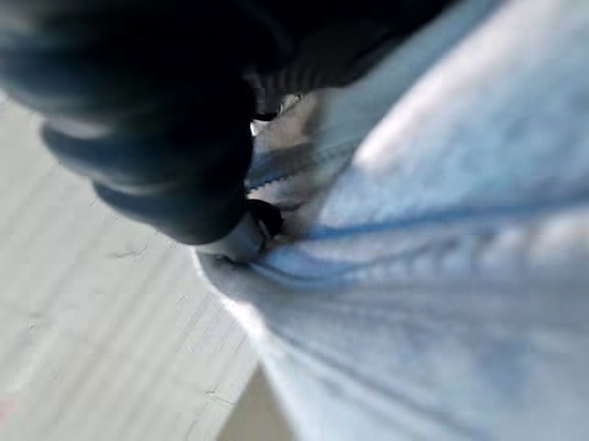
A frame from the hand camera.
Verify: the point at column 103, row 265 has smaller depth from the camera than the point at column 278, row 106. No
Let me know the depth of the point at column 444, row 140. 7.3 cm
How much is the distance from the point at column 444, row 140 to the point at column 32, row 230? 99.9 cm
